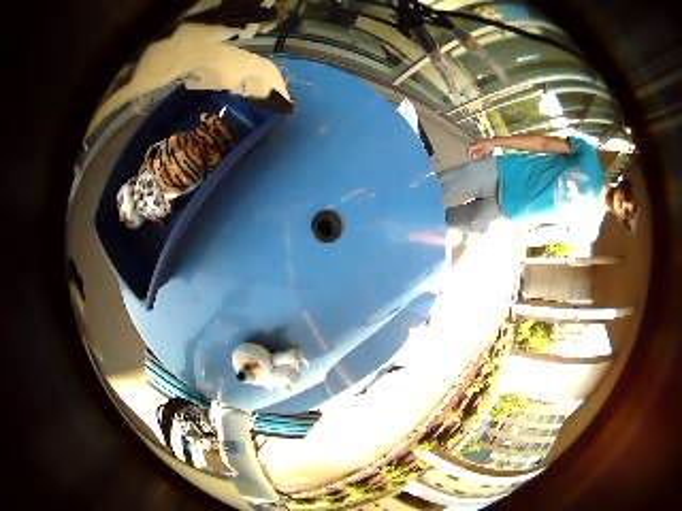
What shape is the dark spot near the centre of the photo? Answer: The dark spot is round.
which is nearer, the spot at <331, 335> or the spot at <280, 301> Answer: It's the spot at <280, 301>.
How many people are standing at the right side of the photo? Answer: There is one person standing there.
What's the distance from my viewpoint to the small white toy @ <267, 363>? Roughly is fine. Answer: It's roughly 211 mm from the lens.
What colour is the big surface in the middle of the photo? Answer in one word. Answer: Blue
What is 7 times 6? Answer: It is 42.
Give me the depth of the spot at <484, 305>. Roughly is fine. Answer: It's about 2930 mm away.
